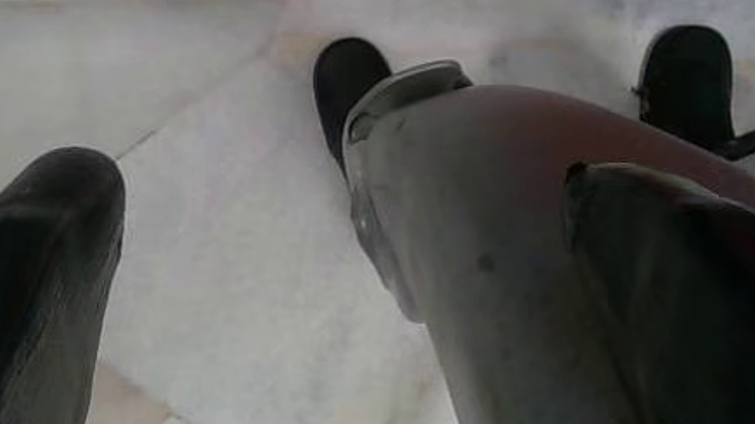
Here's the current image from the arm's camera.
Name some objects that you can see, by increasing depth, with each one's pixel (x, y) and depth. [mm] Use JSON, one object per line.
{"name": "black shoe", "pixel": [686, 83], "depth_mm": 584}
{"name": "black shoe", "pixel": [345, 71], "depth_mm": 593}

